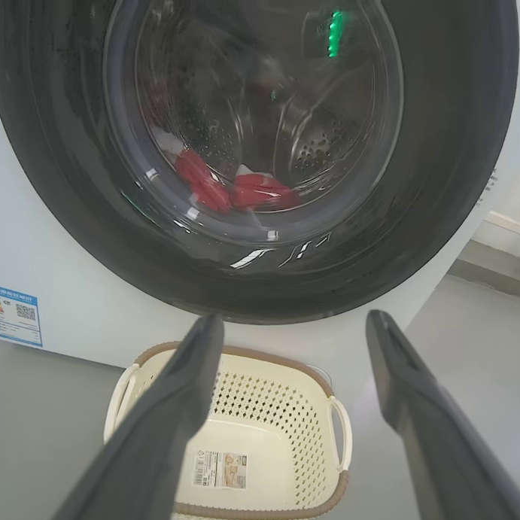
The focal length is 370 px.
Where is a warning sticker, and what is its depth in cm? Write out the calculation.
Position in the image: (219, 467)
Endpoints: (194, 467), (245, 471)
Span in pixels = √((245 - 194)² + (471 - 467)²) = 51 px
True span ≈ 7.2 cm
Depth = focal length × true span / span in pixels = 370 × 7.2 / 51 = 52.2 cm
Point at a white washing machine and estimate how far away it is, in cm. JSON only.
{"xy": [232, 151], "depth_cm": 47.3}
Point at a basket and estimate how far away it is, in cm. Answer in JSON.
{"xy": [262, 480], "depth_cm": 52.1}
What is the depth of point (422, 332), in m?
0.976
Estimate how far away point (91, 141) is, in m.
0.373
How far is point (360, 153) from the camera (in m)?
0.413
